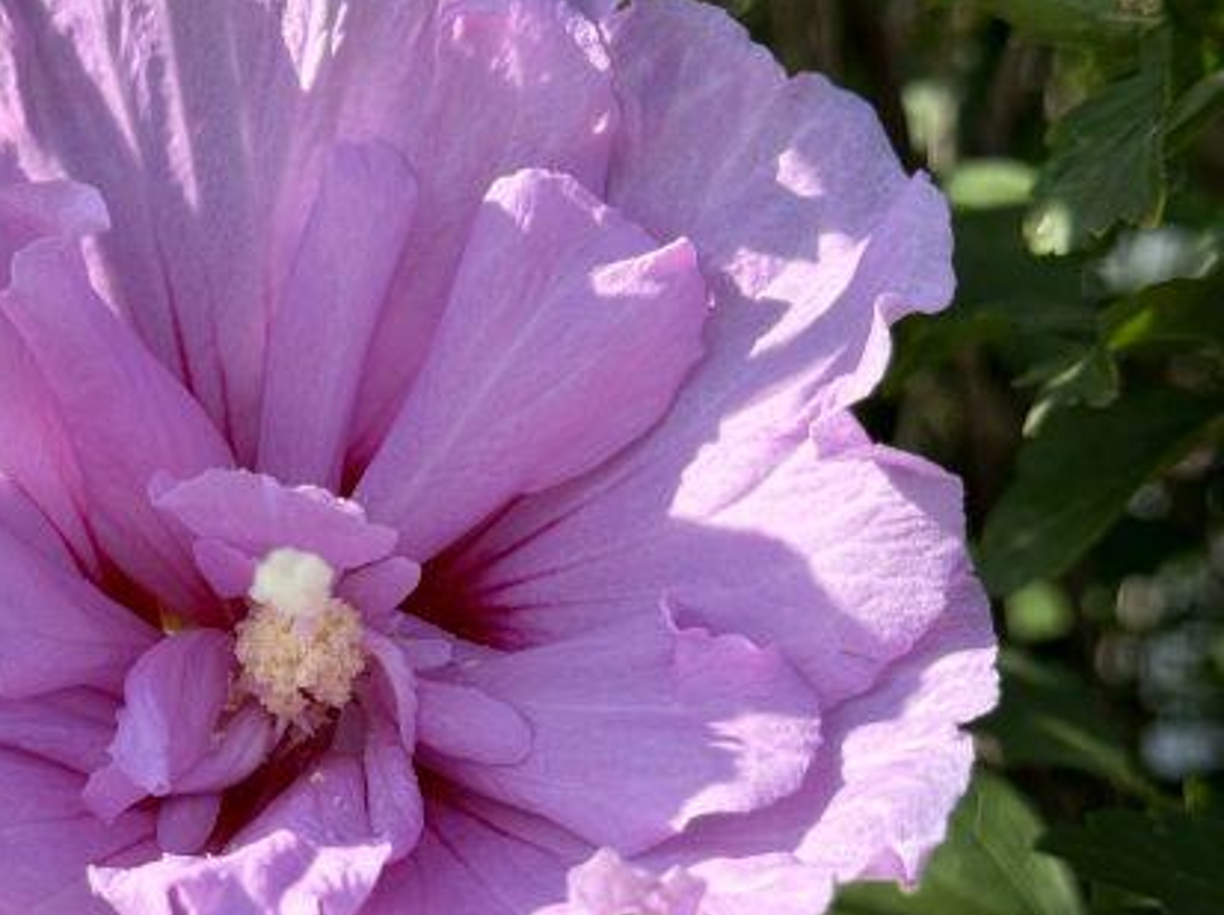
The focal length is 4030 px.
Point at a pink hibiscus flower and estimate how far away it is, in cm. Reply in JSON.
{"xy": [300, 507], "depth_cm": 27.1}
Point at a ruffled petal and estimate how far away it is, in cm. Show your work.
Pixel: (534, 359)
Edge pixels: (401, 546), (638, 229)
Apparent span = sqrt((638 - 401)^2 + (546 - 229)^2) = 396 px
Physical span ≈ 2.7 cm
Depth = focal length * physical span / apparent span = 4030 * 2.7 / 396 = 27.5 cm
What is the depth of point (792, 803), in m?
0.260
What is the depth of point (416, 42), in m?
0.274
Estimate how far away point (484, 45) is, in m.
0.273
